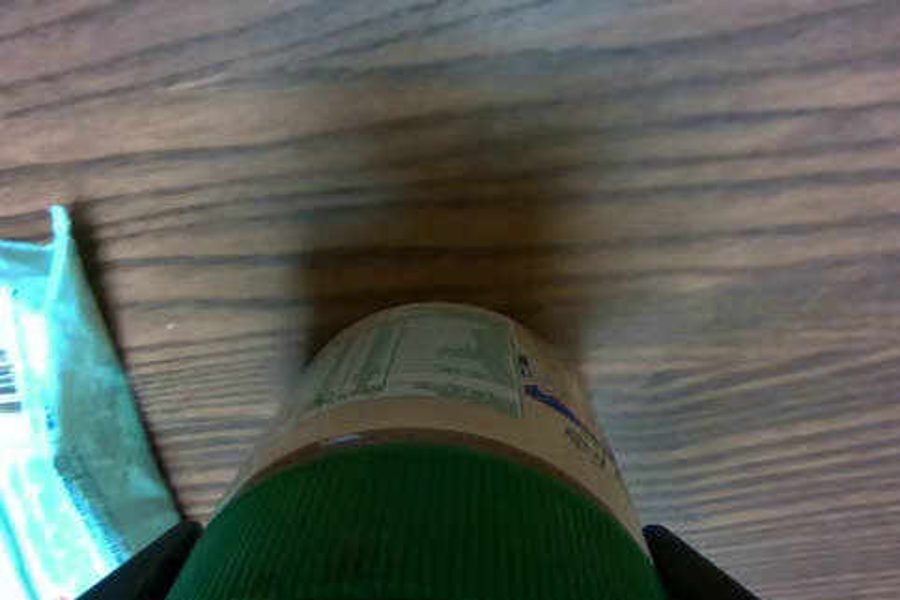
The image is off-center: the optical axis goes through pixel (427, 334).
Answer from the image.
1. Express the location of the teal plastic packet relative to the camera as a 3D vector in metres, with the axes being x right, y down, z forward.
(-0.090, 0.034, 0.128)
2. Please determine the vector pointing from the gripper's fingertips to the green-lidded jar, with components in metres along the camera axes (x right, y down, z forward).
(0.000, -0.015, -0.037)
